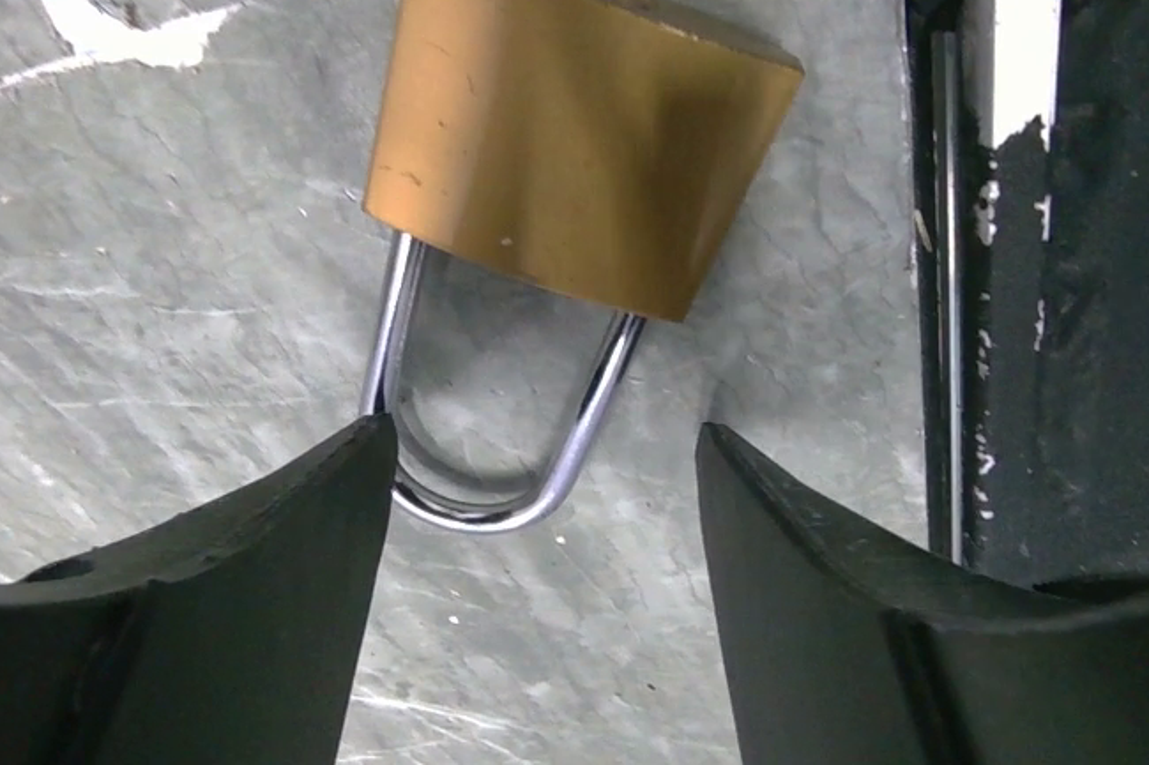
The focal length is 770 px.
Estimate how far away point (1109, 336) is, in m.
0.132
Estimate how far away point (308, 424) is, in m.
0.170
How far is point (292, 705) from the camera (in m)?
0.095
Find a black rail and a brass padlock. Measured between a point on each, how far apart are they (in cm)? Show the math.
Black rail: pixel (1139, 269), depth: about 12.5 cm
Brass padlock: pixel (575, 147), depth: about 10.8 cm
Gap across the image: about 9.5 cm
Depth gap = 12.5 - 10.8 = 1.7 cm
Straight-line distance = sqrt(gap across the image^2 + depth gap^2) = sqrt(9.5^2 + 1.7^2) = 9.7 cm
